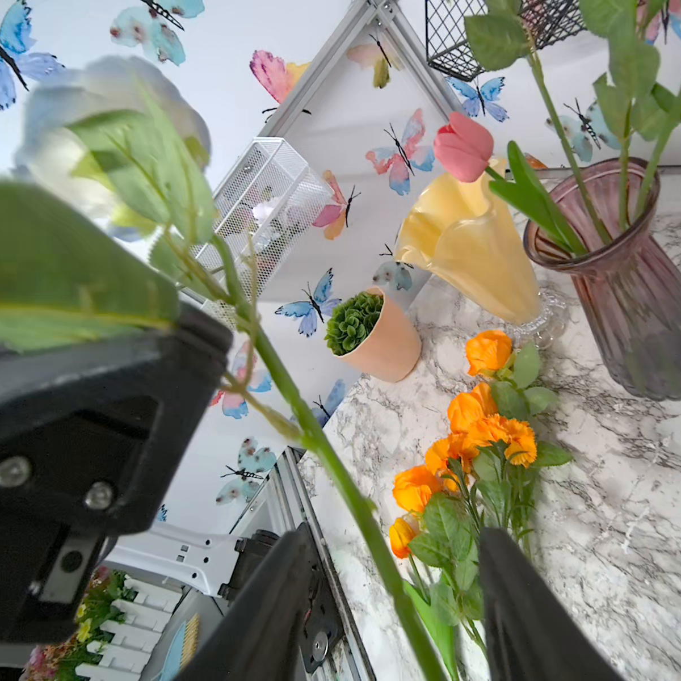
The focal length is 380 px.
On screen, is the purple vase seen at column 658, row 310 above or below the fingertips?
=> Above.
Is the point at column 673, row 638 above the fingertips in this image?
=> No.
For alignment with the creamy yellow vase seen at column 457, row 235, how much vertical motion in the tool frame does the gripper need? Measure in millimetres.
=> Up 2mm.
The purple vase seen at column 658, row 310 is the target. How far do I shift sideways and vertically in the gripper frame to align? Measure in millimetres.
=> Right 212mm and down 27mm.
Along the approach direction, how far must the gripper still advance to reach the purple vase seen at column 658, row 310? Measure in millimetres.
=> 214mm.
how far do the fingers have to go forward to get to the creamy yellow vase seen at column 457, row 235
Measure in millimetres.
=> 328mm.
